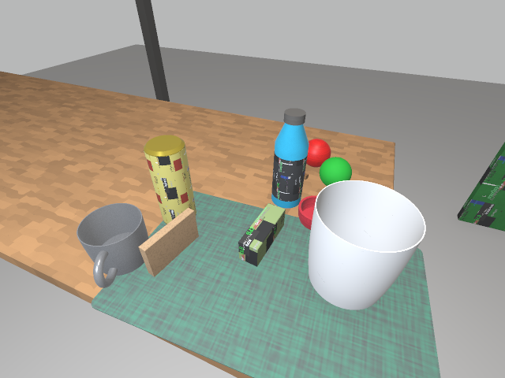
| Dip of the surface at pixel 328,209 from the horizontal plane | 88 degrees |
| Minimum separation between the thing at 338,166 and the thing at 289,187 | 1.8 inches |
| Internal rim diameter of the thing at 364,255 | 4.2 inches |
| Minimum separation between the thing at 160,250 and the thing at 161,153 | 0.8 inches |
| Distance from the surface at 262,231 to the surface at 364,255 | 5.8 inches |
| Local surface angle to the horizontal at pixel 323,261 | 87 degrees |
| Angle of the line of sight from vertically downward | 52 degrees |
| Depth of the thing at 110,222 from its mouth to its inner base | 2.1 inches |
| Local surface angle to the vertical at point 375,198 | 1 degree |
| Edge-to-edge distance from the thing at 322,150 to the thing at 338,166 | 0.6 inches |
